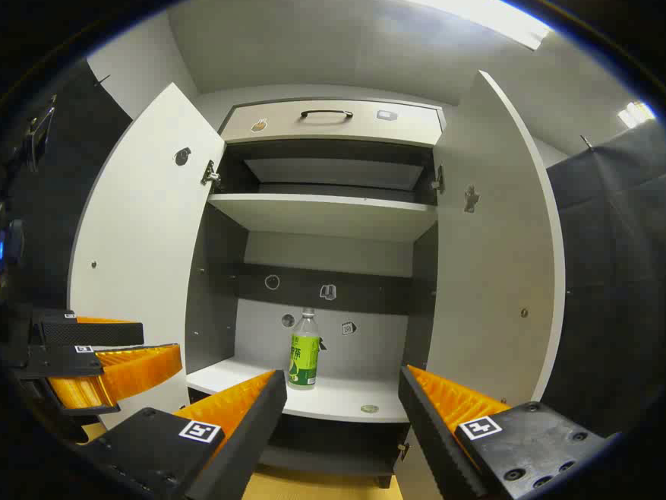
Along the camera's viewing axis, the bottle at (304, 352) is 452 millimeters out.
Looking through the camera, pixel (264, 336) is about 600 millimeters away.
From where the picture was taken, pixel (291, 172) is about 655 millimeters away.
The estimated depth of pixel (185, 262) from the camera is 403 millimeters.
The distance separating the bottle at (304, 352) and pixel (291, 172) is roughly 526 millimeters.
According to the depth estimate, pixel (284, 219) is 566 millimeters from the camera.
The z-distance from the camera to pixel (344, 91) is 942 millimeters.
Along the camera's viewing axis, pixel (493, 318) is 194 millimeters out.
